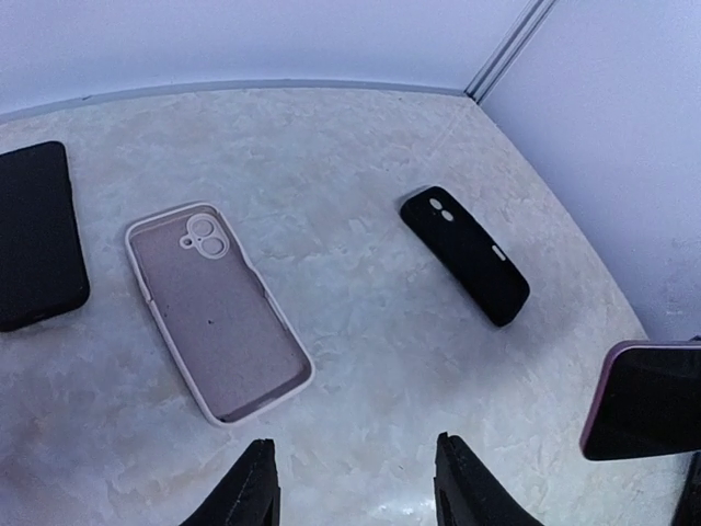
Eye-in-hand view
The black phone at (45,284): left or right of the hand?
left

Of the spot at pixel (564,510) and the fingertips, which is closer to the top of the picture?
the fingertips

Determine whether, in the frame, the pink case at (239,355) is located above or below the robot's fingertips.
above

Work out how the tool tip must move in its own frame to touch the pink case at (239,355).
left by 7.1 cm, down by 6.5 cm, forward by 11.9 cm

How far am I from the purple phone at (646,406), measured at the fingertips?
approximately 16.2 cm

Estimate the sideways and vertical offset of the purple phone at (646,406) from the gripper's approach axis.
right by 15.1 cm, down by 4.5 cm

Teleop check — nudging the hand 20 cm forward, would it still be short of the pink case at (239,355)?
no

